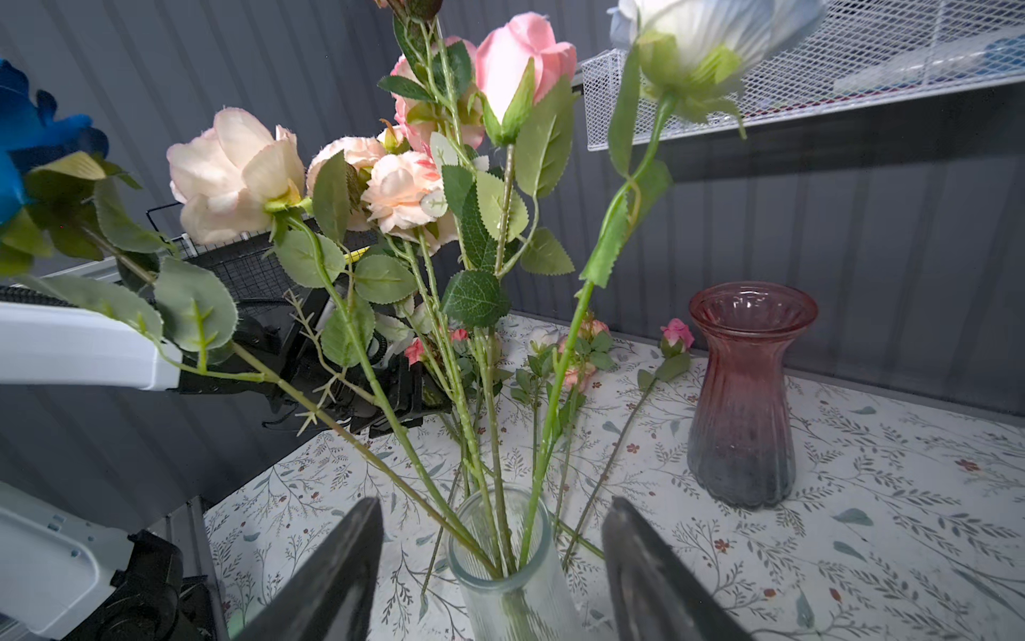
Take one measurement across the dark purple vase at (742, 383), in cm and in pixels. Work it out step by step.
Real size ≈ 22.4 cm
Opposite edges: (726, 502), (757, 282)
Size in the image = √((757 − 726)² + (502 − 282)²) = 222 px
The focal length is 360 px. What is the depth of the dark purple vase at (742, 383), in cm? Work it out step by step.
Depth = focal length × real size / size in the image = 360 × 22.4 / 222 = 36.3 cm
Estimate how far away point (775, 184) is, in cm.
49.3
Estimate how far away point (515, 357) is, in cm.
76.5
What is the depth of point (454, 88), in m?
0.242
